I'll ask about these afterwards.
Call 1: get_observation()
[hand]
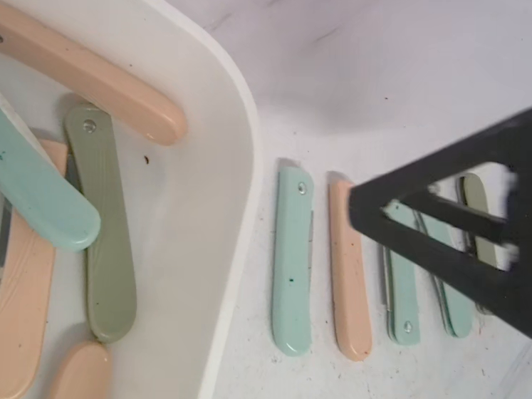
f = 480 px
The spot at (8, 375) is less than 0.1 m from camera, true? No
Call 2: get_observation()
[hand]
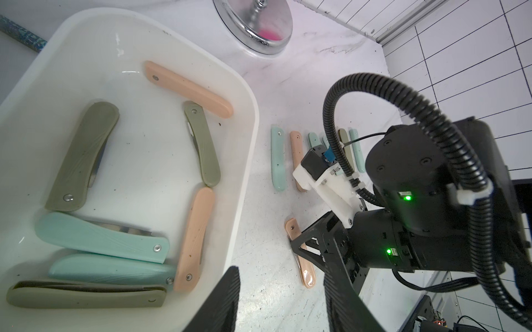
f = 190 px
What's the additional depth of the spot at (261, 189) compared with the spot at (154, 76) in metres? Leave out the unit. 0.067
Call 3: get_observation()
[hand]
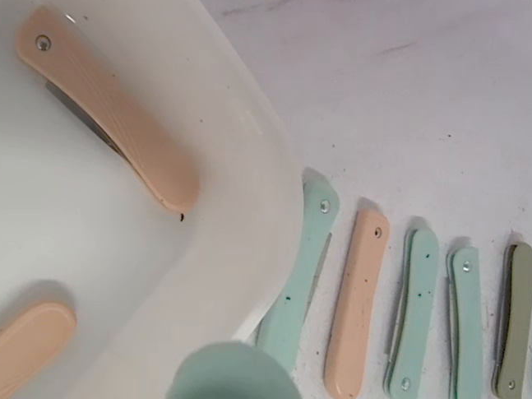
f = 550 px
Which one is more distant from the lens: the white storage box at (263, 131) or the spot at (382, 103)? spot at (382, 103)
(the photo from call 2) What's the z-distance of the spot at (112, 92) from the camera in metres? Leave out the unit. 0.189
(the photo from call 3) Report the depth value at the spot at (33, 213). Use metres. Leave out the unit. 0.220
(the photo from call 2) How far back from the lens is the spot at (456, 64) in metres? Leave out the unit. 0.558
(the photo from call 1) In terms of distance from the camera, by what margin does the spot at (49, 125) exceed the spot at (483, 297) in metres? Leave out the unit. 0.026
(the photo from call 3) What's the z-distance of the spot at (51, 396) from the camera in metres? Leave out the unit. 0.223
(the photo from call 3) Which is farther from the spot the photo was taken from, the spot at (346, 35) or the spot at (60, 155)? spot at (346, 35)
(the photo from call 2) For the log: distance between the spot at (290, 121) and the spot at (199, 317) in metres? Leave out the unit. 0.305
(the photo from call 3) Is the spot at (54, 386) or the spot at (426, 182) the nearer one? spot at (54, 386)
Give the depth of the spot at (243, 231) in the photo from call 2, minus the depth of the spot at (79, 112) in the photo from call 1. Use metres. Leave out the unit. 0.044
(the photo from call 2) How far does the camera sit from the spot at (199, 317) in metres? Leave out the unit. 0.062
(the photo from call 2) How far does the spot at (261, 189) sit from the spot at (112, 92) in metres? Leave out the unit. 0.196
